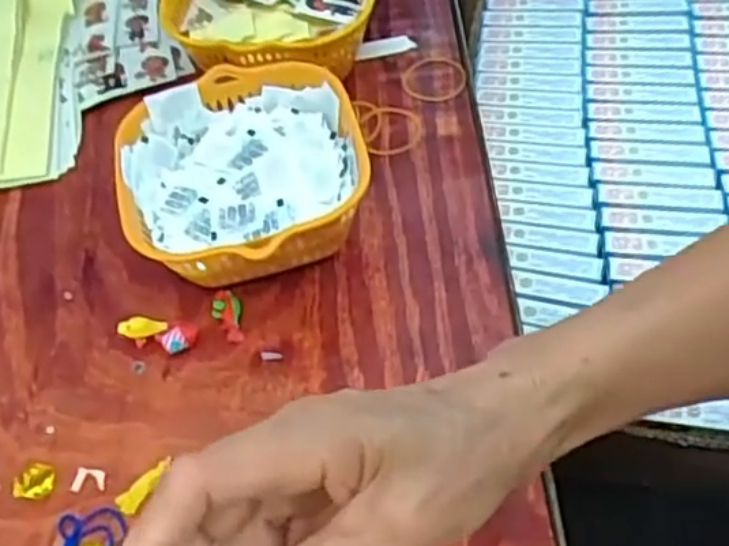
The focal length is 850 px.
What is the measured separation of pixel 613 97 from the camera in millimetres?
700

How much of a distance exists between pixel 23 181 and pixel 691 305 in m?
0.44

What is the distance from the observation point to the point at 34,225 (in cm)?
54.6

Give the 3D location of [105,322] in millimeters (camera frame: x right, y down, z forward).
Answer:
(-150, 28, 498)

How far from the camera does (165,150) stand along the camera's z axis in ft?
1.67

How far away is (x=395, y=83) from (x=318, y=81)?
9.3 centimetres

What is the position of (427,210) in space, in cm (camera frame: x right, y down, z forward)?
(3.9, -3.9, 52.2)

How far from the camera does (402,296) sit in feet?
1.59

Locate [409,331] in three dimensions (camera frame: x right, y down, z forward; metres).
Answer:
(0.025, 0.032, 0.470)

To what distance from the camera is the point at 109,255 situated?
0.52 metres

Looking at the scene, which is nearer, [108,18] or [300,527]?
[300,527]

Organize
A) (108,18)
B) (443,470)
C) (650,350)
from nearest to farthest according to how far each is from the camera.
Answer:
(443,470) < (650,350) < (108,18)

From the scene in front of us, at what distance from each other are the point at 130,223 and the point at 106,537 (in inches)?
6.42

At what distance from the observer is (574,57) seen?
73.1 cm

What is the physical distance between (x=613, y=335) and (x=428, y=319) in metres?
0.18

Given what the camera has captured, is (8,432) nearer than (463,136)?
Yes

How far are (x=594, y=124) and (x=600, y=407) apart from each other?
42.7 centimetres

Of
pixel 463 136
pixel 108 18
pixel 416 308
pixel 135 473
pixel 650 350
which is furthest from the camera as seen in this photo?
pixel 108 18

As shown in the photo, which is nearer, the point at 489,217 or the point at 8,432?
the point at 8,432

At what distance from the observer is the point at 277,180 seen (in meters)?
0.49

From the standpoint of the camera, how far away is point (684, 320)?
0.31 meters

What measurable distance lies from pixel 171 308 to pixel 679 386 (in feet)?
0.97

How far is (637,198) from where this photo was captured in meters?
0.63
